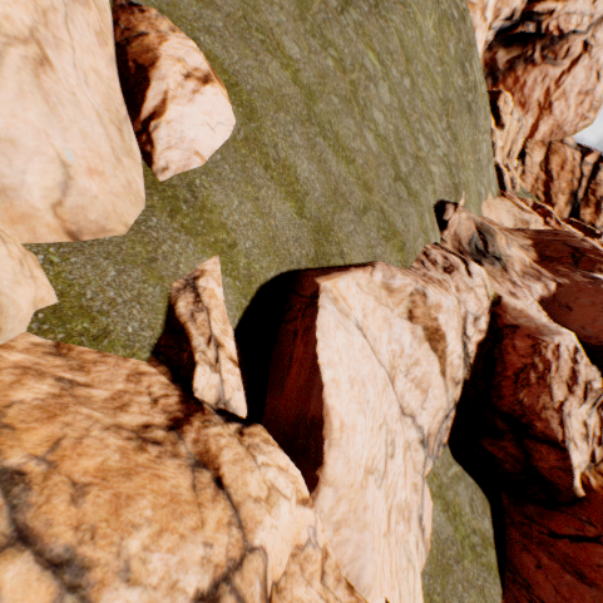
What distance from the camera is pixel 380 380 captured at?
8901mm

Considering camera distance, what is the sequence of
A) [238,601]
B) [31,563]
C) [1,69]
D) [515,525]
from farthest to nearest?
[515,525] → [1,69] → [238,601] → [31,563]

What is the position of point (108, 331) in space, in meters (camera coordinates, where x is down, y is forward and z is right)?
(0.40, 5.53, -2.63)

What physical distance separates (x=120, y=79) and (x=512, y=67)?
5403cm

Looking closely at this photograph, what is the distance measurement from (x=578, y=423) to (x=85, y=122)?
16.3 m

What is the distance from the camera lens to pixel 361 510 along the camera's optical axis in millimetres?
7188

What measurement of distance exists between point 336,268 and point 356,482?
4503 mm

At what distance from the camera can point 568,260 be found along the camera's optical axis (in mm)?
18917

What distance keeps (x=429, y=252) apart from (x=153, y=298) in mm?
10799

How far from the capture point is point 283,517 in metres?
4.58

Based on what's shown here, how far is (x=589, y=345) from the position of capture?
14.9 meters

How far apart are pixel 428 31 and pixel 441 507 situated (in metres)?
22.6

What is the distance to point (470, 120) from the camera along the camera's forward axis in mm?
24538

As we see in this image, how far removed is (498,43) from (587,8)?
893cm

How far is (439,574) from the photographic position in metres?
10.6

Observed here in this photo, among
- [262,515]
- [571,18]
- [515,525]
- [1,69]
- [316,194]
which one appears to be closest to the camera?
[262,515]

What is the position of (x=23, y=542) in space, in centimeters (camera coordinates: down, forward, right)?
(154, 265, -178)

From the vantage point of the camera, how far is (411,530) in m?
10.1

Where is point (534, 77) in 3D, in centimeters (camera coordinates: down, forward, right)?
(-2733, 4761, 2840)

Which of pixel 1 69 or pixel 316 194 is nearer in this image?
pixel 1 69

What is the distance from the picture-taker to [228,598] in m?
3.25

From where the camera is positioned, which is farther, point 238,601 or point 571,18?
point 571,18

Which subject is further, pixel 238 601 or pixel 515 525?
pixel 515 525
